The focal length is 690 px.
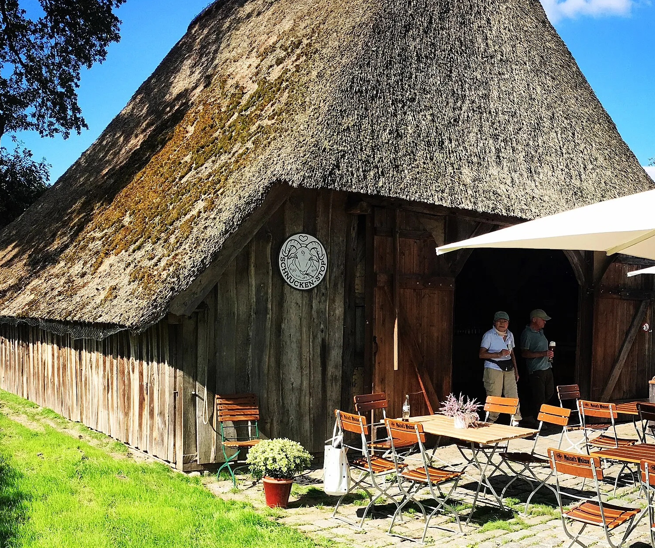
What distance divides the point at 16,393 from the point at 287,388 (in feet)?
24.9

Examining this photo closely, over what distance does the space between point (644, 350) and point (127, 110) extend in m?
11.8

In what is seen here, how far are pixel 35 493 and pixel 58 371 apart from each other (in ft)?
16.2

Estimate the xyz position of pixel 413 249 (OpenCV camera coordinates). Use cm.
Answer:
(113, -31, 907)

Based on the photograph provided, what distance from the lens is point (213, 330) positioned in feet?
24.8

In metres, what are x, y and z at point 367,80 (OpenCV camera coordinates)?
(0.48, -2.37, 8.49)

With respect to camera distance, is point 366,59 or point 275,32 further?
point 275,32

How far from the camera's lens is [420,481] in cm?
591

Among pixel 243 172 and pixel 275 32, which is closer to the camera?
pixel 243 172

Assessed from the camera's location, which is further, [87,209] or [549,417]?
[87,209]

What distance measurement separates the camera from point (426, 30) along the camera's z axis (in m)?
9.69

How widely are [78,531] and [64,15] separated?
17289mm

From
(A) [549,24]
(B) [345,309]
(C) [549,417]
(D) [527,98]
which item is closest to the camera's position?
(C) [549,417]

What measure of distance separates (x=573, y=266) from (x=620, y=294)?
1263 millimetres

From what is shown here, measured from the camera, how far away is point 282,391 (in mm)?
7965

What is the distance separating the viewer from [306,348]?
8148mm

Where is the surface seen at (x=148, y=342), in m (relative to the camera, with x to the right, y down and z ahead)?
(-2.09, 0.80, 8.05)

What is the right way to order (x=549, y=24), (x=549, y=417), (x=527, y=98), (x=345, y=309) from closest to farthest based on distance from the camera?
(x=549, y=417), (x=345, y=309), (x=527, y=98), (x=549, y=24)

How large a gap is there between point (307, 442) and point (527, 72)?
22.7 feet

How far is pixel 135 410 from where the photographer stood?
8364 mm

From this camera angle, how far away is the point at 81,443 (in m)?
8.65

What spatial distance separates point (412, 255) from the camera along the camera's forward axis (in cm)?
904

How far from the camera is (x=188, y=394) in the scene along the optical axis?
24.2 ft
